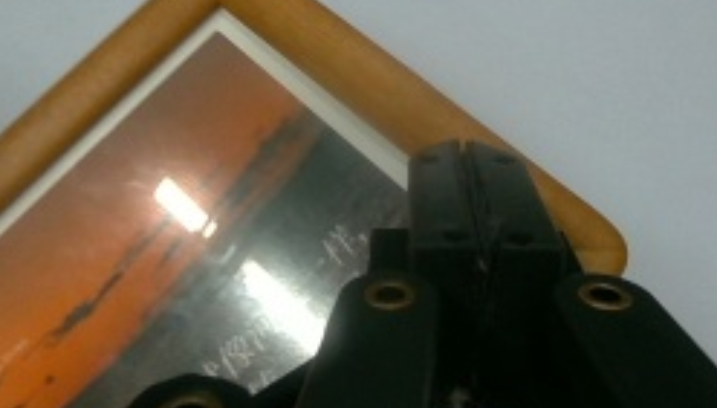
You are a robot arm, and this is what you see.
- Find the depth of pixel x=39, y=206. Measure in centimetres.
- 14 centimeters
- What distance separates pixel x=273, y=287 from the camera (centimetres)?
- 11 centimeters
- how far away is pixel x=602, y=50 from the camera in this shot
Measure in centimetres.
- 21 centimeters
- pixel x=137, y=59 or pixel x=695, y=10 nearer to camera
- pixel x=137, y=59
